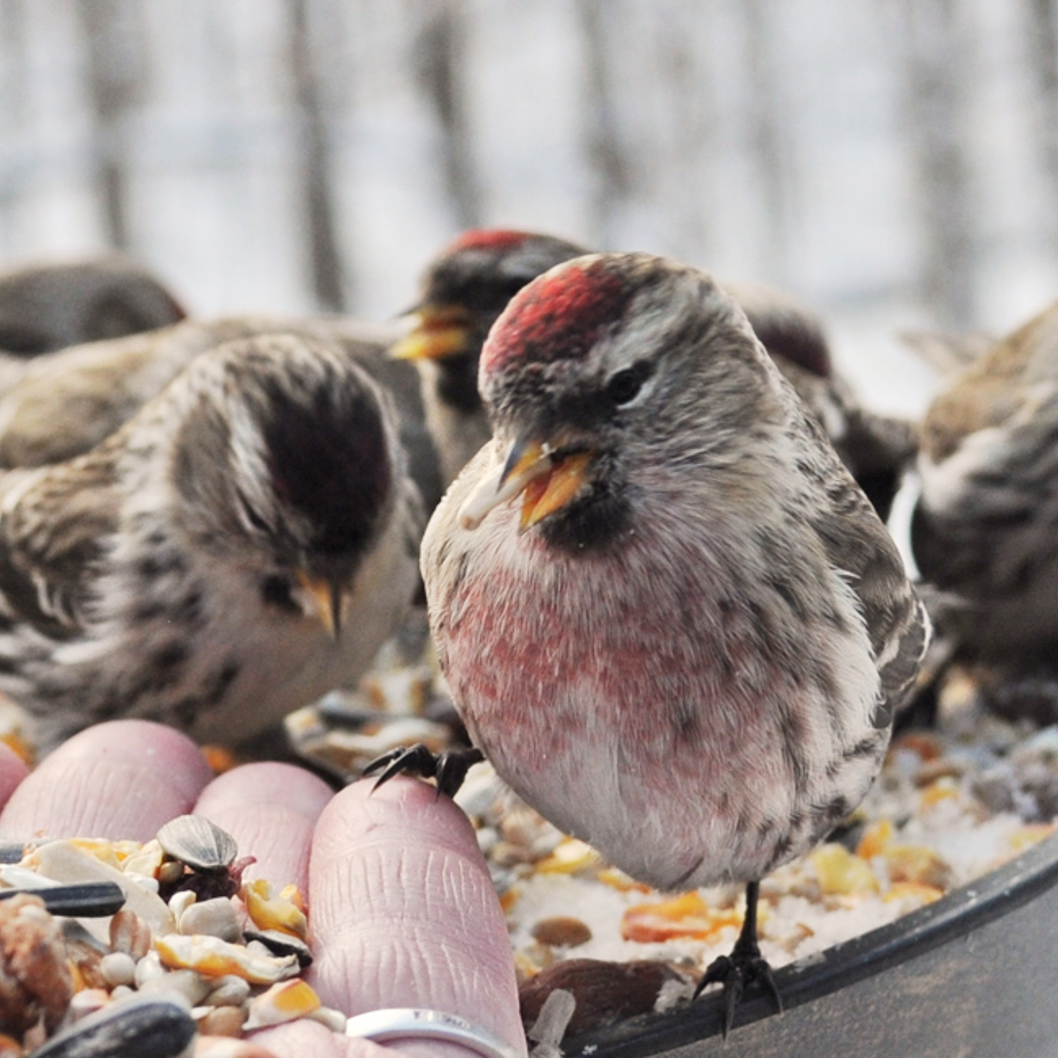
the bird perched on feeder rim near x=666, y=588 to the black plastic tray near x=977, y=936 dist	49mm
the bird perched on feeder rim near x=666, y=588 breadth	45mm
